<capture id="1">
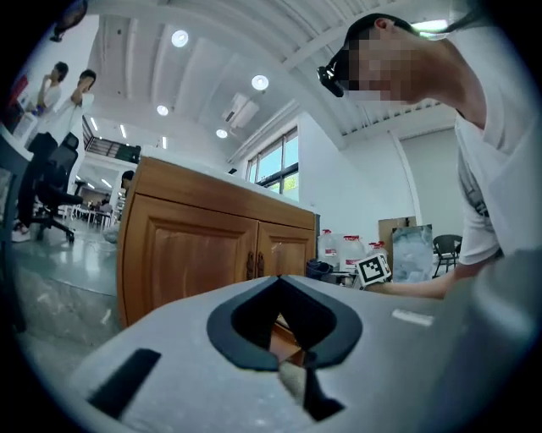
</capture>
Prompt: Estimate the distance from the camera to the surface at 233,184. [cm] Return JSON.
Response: {"value_cm": 29.1}

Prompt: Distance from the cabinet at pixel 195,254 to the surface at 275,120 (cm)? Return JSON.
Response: {"value_cm": 556.3}

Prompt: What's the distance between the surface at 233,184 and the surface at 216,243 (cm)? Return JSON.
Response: {"value_cm": 14.2}

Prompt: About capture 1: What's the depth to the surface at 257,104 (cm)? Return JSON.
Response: {"value_cm": 422.4}

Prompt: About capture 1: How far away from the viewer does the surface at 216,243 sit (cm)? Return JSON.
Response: {"value_cm": 25.3}

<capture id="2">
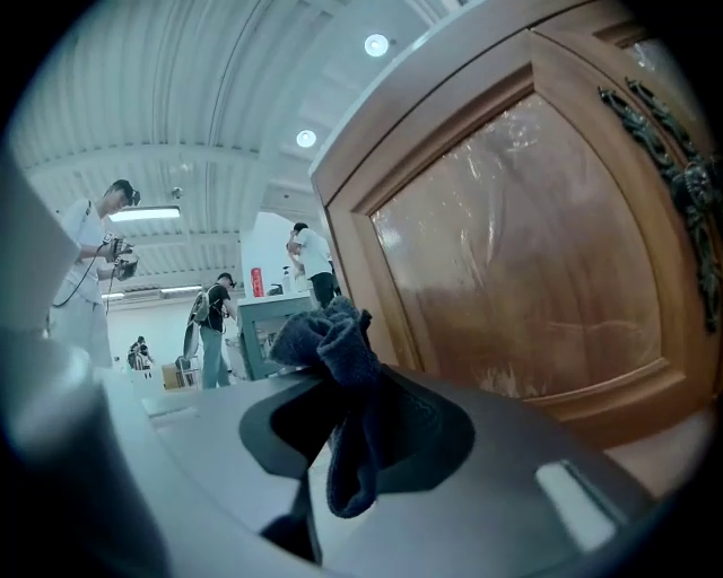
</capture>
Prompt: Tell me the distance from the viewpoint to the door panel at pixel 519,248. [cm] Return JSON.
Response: {"value_cm": 8.3}

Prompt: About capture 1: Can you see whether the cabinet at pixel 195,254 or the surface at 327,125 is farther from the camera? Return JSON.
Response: {"value": "surface at 327,125"}

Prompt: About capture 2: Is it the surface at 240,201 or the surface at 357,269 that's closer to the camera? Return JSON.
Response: {"value": "surface at 357,269"}

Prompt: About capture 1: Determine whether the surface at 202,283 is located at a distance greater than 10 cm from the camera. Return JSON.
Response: {"value": true}

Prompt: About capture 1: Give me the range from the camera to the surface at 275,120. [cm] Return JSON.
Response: {"value_cm": 431.6}

